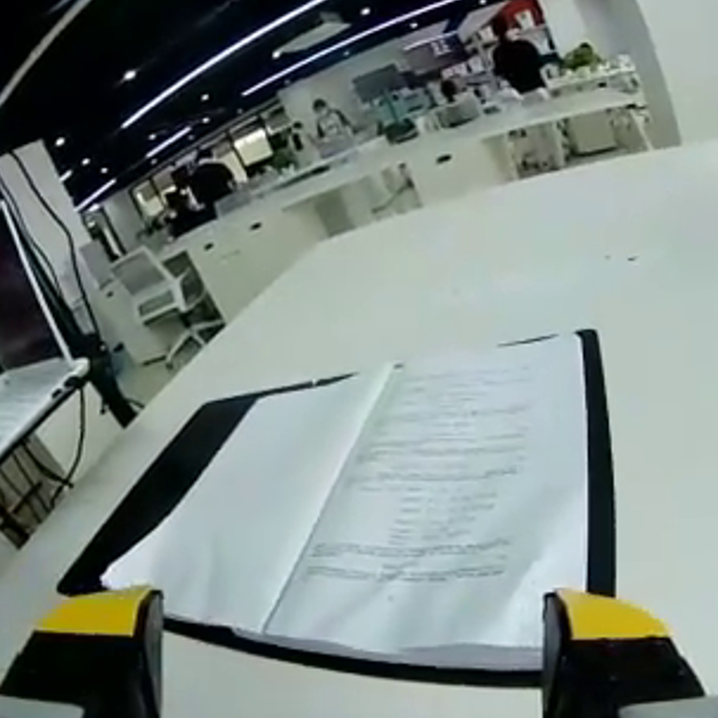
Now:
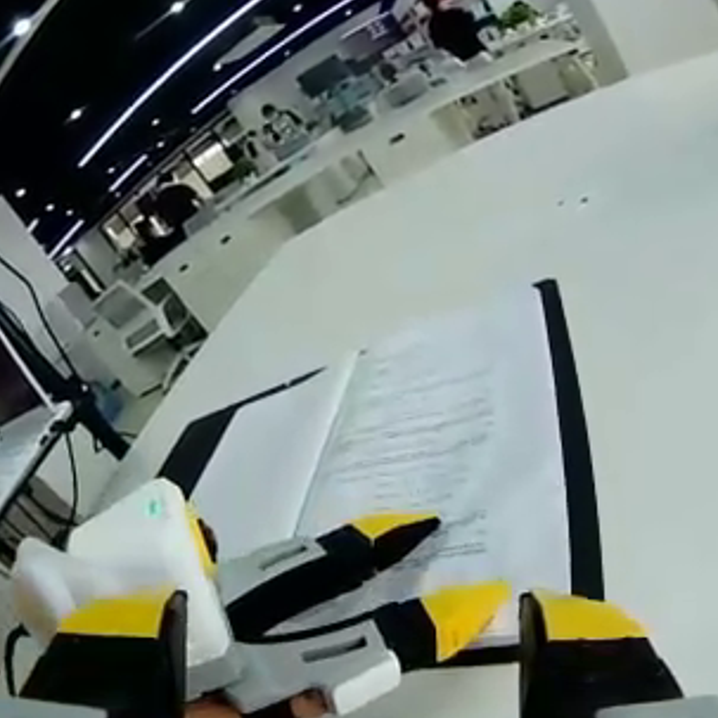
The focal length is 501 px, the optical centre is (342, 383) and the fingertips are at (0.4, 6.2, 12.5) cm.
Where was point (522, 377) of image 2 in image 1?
[557, 420]
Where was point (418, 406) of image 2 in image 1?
[451, 429]
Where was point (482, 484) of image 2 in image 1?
[507, 513]
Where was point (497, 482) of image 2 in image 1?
[522, 513]
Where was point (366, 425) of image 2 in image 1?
[396, 438]
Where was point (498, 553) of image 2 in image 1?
[517, 578]
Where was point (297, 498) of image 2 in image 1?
[317, 498]
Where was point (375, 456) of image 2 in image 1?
[403, 470]
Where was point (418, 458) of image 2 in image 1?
[446, 479]
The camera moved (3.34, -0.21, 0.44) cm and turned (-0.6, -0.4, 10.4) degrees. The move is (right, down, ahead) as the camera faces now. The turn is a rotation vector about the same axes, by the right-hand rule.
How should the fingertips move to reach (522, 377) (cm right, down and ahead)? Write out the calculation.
Match in image 1: (557, 420)
Lens distortion: too large to triangulate
Depth ≈ 32.6 cm
Right of the camera ≈ 12.3 cm
Down from the camera ≈ -0.3 cm
Offset = (right, down, depth) - fingertips = (12.3, -0.3, 32.6) - (0.4, 6.2, 12.5) = (11.9, -6.5, 20.1) cm
Between the fingers? no
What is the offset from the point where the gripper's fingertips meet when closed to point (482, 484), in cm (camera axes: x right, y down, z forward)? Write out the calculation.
Match in image 1: (507, 513)
Lens distortion: too large to triangulate
Depth ≈ 27.3 cm
Right of the camera ≈ 8.0 cm
Down from the camera ≈ 5.8 cm
Offset = (right, down, depth) - fingertips = (8.0, 5.8, 27.3) - (0.4, 6.2, 12.5) = (7.6, -0.4, 14.8) cm
Between the fingers? no
